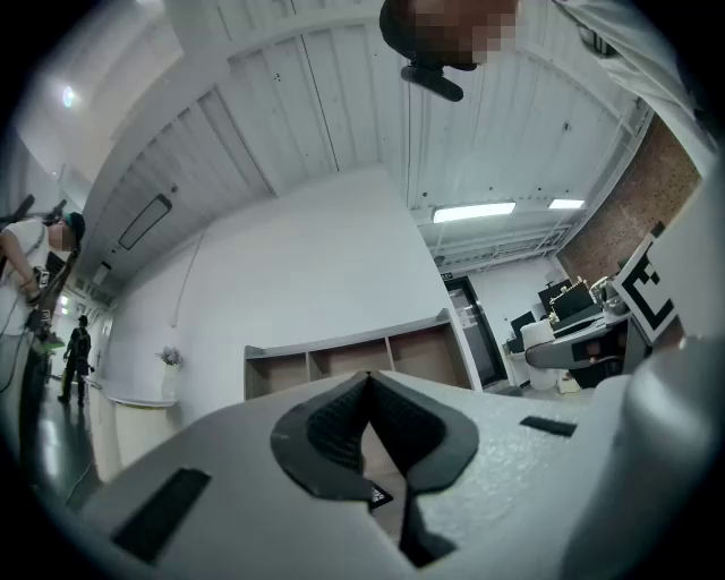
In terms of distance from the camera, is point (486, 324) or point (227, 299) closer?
point (227, 299)

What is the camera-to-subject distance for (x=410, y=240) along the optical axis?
3.155 feet

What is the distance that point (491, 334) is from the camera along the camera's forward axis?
9.388 ft

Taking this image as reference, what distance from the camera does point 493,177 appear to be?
5.499 feet

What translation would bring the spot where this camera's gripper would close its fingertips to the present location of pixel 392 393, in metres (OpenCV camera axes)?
(0.008, 0.004, -0.027)

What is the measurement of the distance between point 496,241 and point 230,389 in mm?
4036

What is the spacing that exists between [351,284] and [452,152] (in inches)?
71.83

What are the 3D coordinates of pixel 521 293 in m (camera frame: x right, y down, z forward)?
(3.636, 0.154, 3.088)

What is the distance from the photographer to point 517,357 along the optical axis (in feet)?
8.100

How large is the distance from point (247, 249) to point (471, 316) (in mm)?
3808

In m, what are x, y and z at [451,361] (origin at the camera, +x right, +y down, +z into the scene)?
(0.367, 0.311, 0.631)

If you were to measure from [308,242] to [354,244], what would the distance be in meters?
0.306

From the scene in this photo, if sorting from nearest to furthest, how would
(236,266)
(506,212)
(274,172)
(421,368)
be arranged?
(421,368)
(236,266)
(274,172)
(506,212)

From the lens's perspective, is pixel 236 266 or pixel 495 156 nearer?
pixel 236 266

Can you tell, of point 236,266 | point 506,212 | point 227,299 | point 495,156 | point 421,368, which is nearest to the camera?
point 421,368

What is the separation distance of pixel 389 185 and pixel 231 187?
5.109 feet

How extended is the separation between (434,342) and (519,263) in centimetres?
461.2

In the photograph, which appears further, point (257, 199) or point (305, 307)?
point (257, 199)

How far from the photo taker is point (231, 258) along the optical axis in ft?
3.710

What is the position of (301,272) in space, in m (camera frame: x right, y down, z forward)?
(-0.356, -0.087, 0.961)

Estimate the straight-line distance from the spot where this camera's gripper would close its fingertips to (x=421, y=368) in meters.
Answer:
0.657

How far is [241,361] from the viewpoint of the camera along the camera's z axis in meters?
0.757

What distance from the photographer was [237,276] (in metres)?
1.031

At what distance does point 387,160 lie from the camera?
1470 millimetres

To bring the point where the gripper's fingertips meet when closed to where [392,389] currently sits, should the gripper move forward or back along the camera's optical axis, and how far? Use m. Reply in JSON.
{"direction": "back", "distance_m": 0.025}

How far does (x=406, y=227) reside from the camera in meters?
1.019

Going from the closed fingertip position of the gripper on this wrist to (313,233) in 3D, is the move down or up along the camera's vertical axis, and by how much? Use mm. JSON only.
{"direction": "up", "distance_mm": 414}
